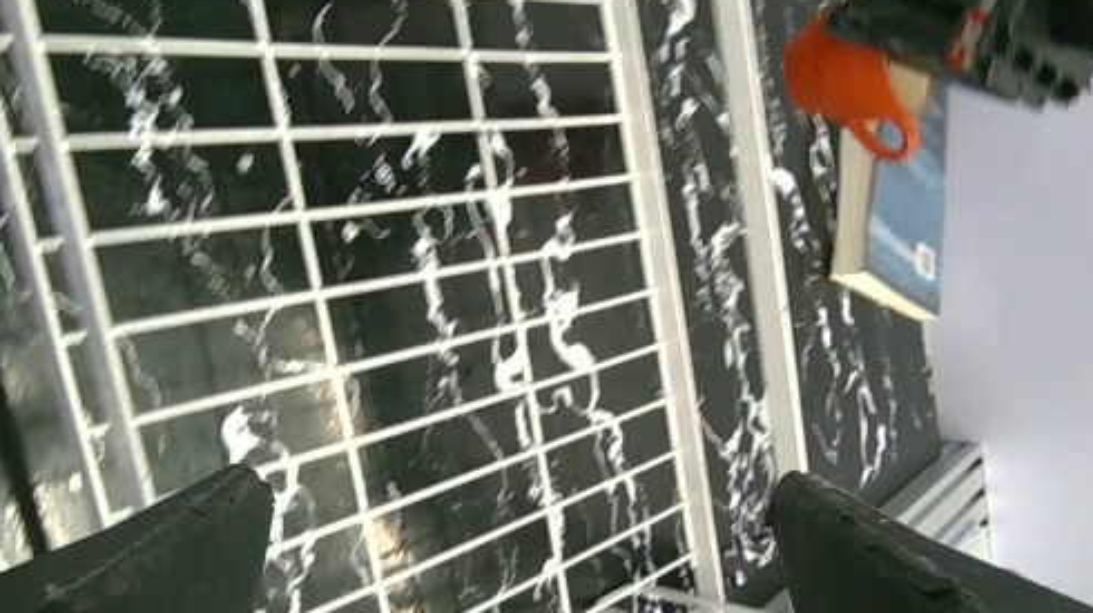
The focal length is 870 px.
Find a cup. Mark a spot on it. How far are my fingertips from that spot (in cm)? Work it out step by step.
Where the fingertips would meet: at (525, 484), depth ≈ 14.9 cm
Cup: at (848, 83), depth ≈ 41.0 cm
Ahead = object depth - fingertip depth = 41.0 - 14.9 = 26.1 cm
Right of the fingertips ≈ 15.0 cm
Down from the fingertips ≈ -15.6 cm
Total distance = sqrt(ahead^2 + right^2 + down^2) = sqrt(26.1^2 + 15.0^2 + (-15.6)^2) = 33.9 cm
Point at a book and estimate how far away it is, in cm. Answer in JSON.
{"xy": [886, 257], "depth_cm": 61.5}
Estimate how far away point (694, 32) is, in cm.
50.1
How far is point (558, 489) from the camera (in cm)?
42.9
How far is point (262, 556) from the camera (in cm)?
14.3
